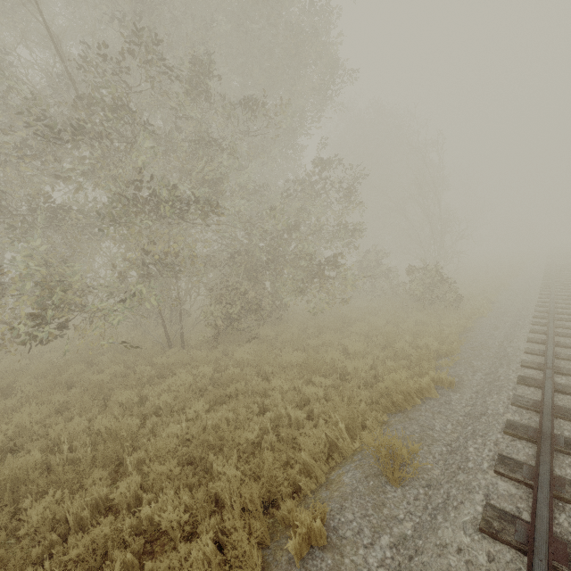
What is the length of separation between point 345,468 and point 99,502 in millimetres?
3701

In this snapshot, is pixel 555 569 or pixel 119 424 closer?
pixel 555 569

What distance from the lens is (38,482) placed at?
14.5ft

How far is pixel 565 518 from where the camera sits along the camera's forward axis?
10.2 feet

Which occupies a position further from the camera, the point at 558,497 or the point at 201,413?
the point at 201,413

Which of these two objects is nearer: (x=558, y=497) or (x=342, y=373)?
(x=558, y=497)

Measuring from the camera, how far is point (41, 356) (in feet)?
34.3

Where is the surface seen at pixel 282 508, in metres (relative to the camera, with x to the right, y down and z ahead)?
(-0.04, 2.95, 3.77)

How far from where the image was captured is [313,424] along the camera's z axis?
5.76 meters

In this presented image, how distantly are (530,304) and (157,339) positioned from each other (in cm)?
1492

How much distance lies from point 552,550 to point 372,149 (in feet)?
98.7

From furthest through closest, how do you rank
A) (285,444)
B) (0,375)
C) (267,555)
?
(0,375) > (285,444) > (267,555)

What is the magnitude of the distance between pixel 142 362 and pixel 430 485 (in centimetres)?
839

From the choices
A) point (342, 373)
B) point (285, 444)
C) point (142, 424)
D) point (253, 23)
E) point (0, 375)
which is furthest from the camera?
point (253, 23)

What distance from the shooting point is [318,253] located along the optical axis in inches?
661

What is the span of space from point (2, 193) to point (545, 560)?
43.0 feet

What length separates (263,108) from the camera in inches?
332

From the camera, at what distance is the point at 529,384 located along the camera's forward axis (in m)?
5.73

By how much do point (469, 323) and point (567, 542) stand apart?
352 inches

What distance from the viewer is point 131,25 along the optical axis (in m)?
8.76

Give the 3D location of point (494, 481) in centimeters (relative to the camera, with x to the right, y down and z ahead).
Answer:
(264, 247, 361)

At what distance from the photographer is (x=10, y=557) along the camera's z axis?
3.39 meters
